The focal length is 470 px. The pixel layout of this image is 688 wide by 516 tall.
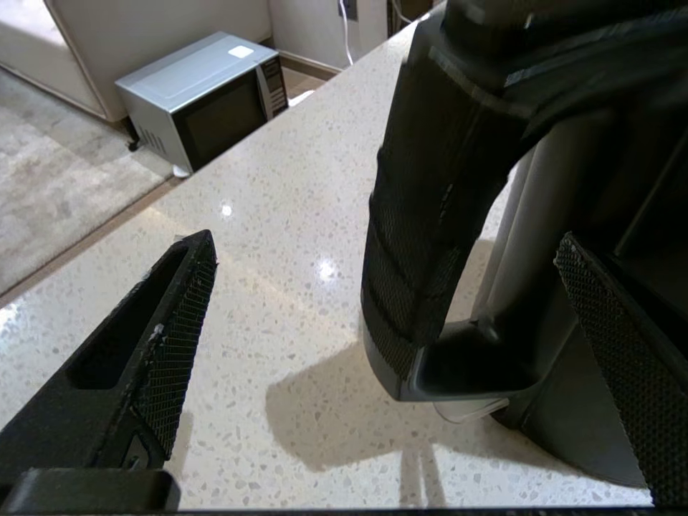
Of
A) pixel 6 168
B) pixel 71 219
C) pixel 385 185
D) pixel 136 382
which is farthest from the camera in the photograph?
pixel 6 168

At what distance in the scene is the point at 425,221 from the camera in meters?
0.100

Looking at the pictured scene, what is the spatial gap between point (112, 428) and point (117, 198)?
167.6cm

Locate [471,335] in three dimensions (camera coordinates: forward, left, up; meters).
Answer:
(0.163, -0.045, -0.028)

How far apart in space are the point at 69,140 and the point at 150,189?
51.2 cm

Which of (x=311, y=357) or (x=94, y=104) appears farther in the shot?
(x=94, y=104)

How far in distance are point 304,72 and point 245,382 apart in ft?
6.383

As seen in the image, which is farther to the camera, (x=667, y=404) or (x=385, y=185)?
(x=385, y=185)

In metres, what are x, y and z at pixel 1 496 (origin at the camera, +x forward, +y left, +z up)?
(0.060, 0.045, -0.031)

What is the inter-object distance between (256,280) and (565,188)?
7.57 inches

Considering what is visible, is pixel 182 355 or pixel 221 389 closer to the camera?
pixel 182 355

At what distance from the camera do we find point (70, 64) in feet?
4.845

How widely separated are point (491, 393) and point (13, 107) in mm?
2418

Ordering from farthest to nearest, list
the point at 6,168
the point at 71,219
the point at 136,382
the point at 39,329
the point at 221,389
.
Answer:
the point at 6,168
the point at 71,219
the point at 39,329
the point at 221,389
the point at 136,382

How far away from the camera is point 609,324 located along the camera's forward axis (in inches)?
3.75

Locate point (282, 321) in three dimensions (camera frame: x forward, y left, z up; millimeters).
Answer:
(254, 33, -35)

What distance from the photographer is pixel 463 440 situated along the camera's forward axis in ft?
0.670

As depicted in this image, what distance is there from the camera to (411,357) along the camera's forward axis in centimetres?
12.8

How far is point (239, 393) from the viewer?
228 mm

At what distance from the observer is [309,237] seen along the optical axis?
292 mm

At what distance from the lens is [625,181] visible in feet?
0.344

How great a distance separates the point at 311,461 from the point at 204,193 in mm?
201

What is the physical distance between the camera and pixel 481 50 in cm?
8.1
